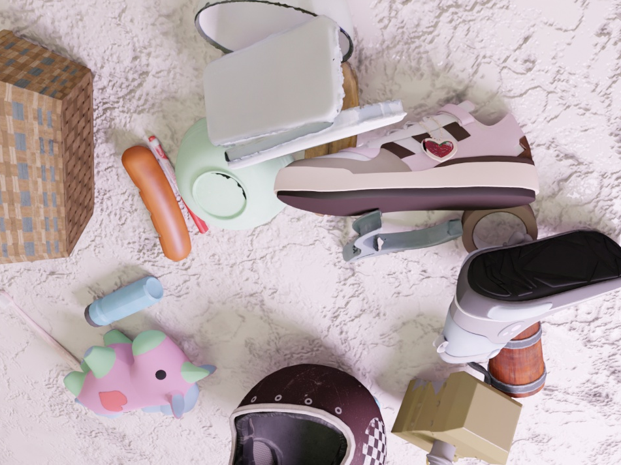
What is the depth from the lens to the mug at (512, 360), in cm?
82.1
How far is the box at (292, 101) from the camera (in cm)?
60.2
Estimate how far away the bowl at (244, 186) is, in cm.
72.4
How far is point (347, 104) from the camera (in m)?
0.681
